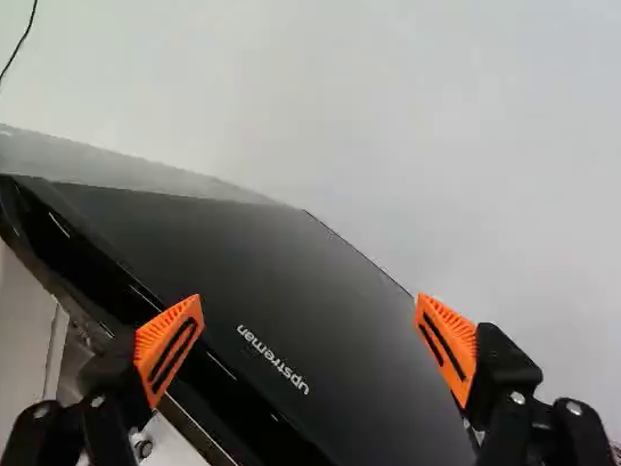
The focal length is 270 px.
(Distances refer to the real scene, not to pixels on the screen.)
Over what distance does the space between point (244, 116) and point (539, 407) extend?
3.582ft

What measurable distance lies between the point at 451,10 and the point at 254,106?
68.4cm

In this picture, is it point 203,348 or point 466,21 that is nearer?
point 203,348

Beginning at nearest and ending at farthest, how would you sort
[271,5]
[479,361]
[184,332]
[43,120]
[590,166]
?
[479,361] → [184,332] → [590,166] → [271,5] → [43,120]

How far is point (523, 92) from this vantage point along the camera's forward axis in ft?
2.598

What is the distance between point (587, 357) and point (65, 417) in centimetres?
117.0

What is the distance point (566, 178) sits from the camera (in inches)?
30.50

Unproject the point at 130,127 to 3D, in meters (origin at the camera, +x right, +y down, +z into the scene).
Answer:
(-0.762, -0.447, 1.151)

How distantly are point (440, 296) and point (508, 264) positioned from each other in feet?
0.712

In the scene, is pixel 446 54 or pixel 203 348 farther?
pixel 446 54

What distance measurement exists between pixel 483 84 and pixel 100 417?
105.8cm

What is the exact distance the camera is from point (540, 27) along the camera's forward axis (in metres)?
0.774

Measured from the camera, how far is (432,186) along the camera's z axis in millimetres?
861

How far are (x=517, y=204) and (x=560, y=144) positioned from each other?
0.197 meters

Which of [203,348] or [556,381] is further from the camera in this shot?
[556,381]

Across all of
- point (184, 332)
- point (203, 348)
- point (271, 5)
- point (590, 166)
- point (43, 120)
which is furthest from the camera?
point (43, 120)

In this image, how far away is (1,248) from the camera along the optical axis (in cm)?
21.4

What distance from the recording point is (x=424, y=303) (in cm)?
16.6

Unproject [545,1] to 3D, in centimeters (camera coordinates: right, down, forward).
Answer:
(66.7, -65.8, 76.8)

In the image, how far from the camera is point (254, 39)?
3.260ft

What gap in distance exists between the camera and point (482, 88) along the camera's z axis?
81.7cm

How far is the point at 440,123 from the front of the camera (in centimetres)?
84.8

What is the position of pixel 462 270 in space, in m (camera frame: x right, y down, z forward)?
(0.470, 0.118, 0.847)
